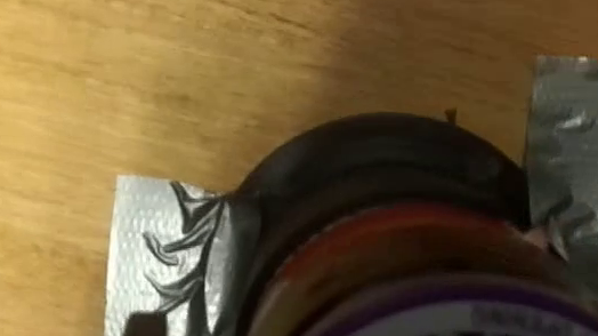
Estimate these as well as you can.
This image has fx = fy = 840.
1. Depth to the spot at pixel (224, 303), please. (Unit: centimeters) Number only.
25.3
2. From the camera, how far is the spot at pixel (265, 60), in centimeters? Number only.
24.5
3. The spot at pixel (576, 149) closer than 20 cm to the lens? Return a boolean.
False
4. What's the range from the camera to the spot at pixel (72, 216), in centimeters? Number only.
25.1
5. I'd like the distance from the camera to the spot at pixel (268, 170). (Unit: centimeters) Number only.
24.8
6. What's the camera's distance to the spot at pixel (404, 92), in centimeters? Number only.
24.7
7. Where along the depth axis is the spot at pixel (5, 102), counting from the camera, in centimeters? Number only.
24.5
